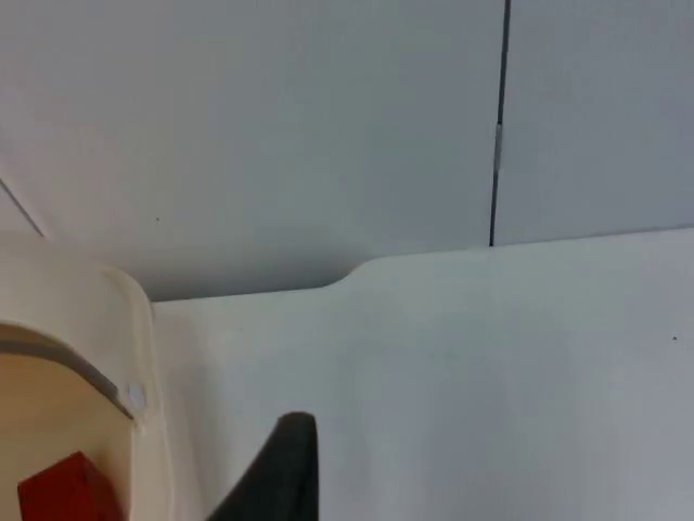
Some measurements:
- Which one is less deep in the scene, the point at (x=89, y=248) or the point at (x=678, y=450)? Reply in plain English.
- The point at (x=678, y=450) sits closer.
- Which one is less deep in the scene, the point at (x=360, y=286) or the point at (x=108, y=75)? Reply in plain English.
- The point at (x=108, y=75) sits closer.
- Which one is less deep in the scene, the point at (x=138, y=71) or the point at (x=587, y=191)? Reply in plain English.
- The point at (x=138, y=71) sits closer.
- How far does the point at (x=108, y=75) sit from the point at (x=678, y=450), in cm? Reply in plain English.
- I get 47.9 centimetres.
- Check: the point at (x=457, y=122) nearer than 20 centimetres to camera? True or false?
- false
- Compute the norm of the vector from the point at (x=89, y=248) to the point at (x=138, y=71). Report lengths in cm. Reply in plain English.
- roughly 21.3 centimetres
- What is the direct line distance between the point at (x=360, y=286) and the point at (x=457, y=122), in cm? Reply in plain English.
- Around 18.5 centimetres, point to point.
